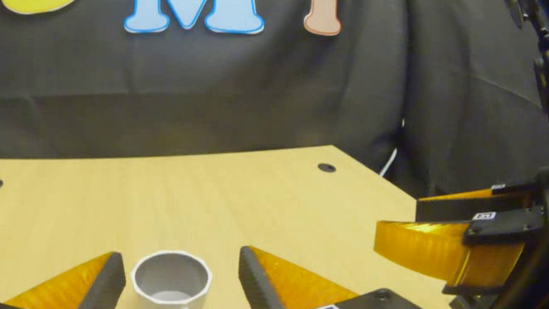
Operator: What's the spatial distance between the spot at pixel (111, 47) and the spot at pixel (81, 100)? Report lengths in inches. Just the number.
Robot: 5.1
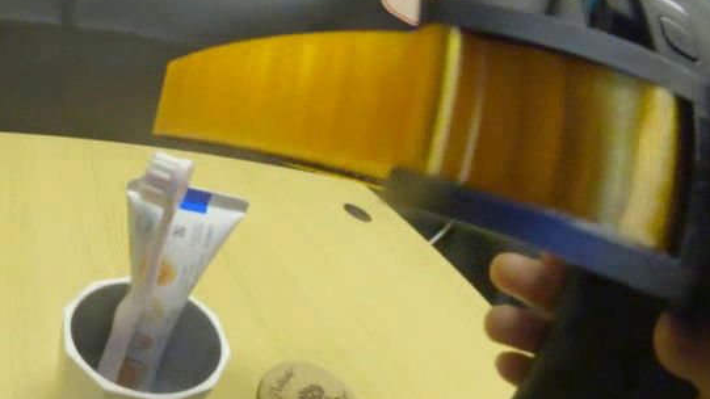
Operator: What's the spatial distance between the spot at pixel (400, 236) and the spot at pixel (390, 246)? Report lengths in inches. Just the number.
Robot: 2.9
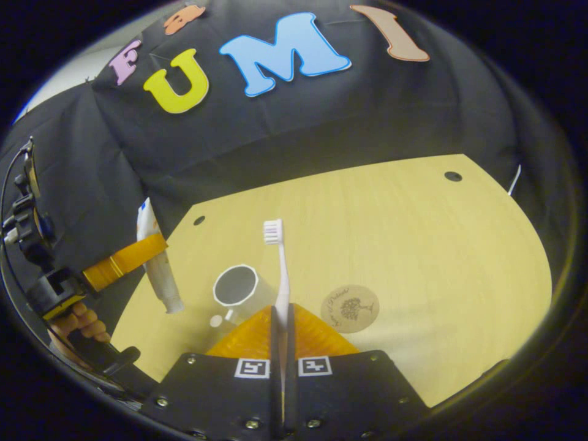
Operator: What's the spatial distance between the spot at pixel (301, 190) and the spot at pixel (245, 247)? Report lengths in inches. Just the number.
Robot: 10.8
